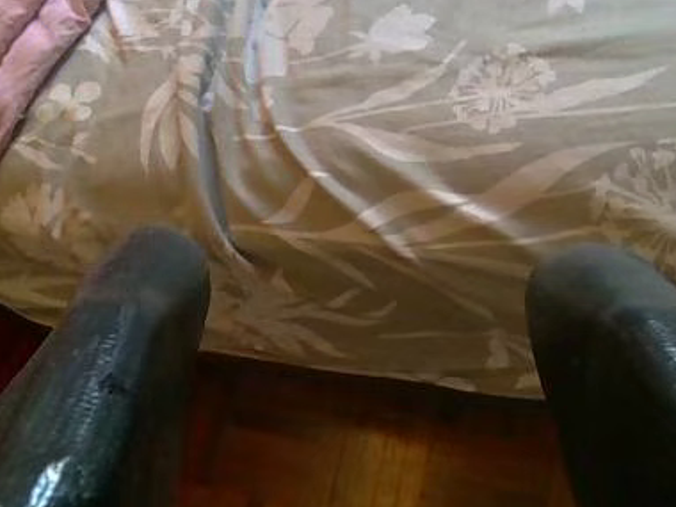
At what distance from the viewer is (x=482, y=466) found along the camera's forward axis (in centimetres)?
77.8

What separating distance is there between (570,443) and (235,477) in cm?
82.2

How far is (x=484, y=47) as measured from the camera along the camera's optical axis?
17.21 inches

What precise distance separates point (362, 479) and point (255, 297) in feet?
1.202

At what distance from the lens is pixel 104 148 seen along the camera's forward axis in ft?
1.727

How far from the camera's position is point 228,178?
0.483 m

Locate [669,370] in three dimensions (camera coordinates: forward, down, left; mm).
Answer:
(69, 11, -31)

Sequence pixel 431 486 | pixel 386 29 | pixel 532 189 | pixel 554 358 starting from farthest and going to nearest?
1. pixel 431 486
2. pixel 386 29
3. pixel 532 189
4. pixel 554 358

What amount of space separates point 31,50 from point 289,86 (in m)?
0.236

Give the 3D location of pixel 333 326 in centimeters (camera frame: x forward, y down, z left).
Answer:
(54.6, 5.5, 0.5)

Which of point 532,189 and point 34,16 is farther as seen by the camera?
point 34,16

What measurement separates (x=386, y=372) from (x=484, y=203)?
241 millimetres

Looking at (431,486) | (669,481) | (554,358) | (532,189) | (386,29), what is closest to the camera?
(669,481)

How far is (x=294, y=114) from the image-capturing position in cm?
46.8

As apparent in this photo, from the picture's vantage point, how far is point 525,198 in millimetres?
405

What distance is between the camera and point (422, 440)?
0.807 m

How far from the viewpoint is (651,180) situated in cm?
37.8

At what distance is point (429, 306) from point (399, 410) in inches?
14.47

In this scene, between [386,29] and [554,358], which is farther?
[386,29]

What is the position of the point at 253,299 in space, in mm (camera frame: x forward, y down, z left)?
(536, 35, 65)

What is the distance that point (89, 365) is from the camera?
6.4cm

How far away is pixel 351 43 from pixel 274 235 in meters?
0.138
